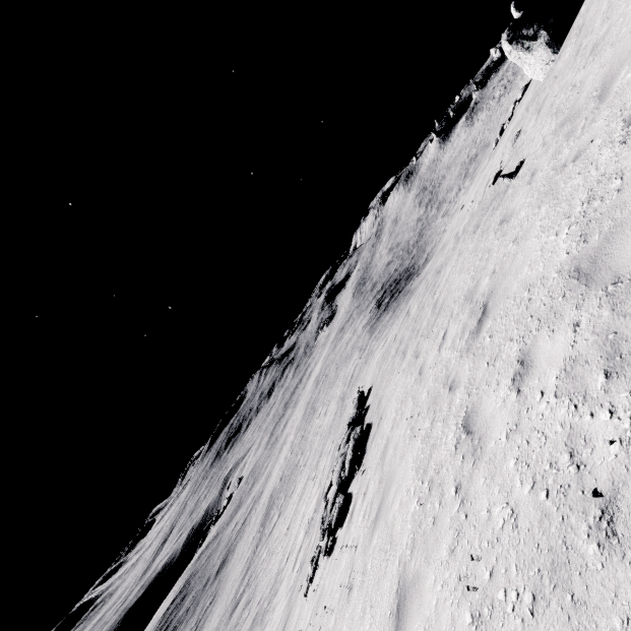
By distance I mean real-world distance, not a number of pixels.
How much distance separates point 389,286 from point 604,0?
4193 centimetres

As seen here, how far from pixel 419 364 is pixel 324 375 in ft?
135

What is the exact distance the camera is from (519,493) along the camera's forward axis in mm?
2654

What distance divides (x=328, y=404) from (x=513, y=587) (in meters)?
32.8

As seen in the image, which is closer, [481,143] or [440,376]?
[440,376]

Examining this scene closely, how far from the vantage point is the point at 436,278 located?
15.1 meters

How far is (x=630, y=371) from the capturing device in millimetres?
2179

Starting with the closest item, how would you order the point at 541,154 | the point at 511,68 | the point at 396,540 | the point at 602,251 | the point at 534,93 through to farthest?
the point at 602,251
the point at 396,540
the point at 541,154
the point at 534,93
the point at 511,68

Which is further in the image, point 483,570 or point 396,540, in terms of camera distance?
point 396,540

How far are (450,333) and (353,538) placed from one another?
16.9ft

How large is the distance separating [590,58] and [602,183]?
19.8ft

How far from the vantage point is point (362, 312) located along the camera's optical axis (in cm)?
5781

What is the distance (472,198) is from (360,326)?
2430cm

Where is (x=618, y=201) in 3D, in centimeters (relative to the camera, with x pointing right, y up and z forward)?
(313, 117, 334)

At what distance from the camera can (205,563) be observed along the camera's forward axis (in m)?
55.3

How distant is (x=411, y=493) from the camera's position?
16.3ft

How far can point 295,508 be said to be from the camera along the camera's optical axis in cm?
2718

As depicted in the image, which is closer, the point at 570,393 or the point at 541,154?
the point at 570,393

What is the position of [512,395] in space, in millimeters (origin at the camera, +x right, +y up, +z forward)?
(2133, -867, 3507)

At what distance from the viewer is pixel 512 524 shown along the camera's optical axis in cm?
256

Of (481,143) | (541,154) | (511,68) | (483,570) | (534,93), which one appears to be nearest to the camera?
(483,570)

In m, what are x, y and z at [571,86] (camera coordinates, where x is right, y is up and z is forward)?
(6.24, 5.56, 7.84)

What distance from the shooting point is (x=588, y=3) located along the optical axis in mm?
10911
